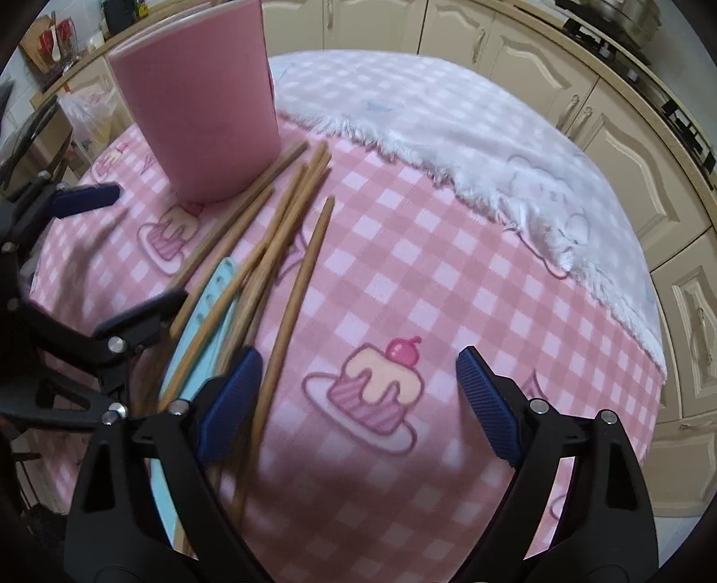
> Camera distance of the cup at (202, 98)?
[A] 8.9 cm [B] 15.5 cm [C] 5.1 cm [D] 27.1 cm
[A]
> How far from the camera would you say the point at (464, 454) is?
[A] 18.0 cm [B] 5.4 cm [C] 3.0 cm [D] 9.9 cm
[D]
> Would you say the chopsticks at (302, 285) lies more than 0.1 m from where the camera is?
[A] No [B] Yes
[B]
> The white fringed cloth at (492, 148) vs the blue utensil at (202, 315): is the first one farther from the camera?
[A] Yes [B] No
[A]
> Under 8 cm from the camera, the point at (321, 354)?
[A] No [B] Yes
[A]
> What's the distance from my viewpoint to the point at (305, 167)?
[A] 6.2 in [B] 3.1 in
[A]
